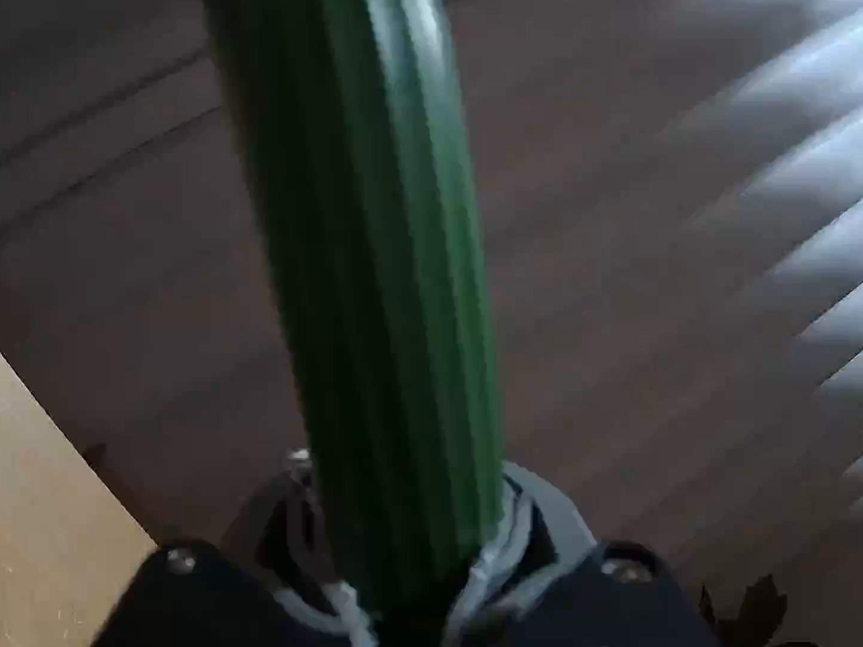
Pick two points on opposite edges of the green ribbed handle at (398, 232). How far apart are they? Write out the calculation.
Real size: about 2.7 cm
Opposite edges: (269, 263), (476, 214)
Size in pixels = sqrt((476 - 269)^2 + (263 - 214)^2) = 213 px
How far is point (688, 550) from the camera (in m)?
1.444
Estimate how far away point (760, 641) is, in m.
1.231
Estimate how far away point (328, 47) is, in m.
0.062
